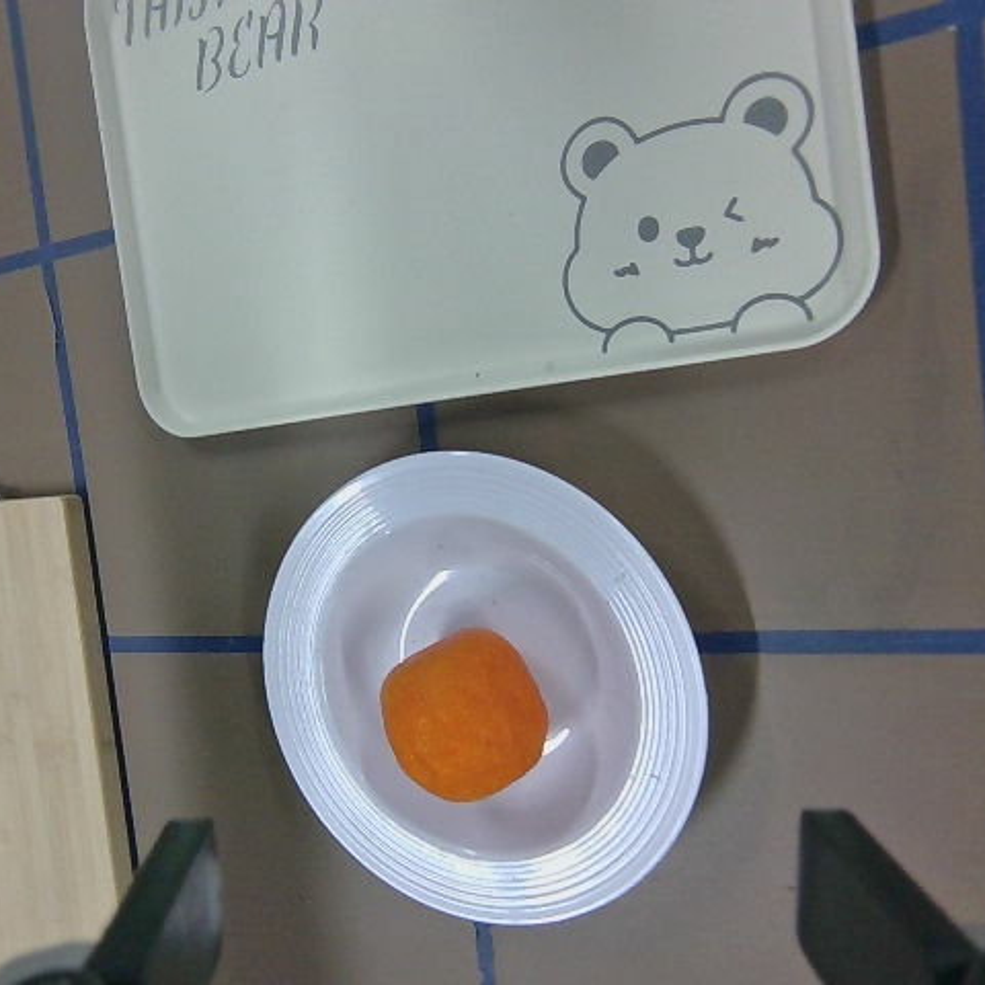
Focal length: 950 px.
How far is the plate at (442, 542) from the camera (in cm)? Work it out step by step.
Physical size ≈ 22.2 cm
Edges: (375, 468), (594, 907)
Size in pixels = sqrt((594 - 375)^2 + (907 - 468)^2) = 491 px
Distance = focal length * physical size / size in pixels = 950 * 22.2 / 491 = 43.0 cm
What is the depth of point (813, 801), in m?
0.409
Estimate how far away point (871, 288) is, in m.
0.375
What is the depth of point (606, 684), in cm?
43.4
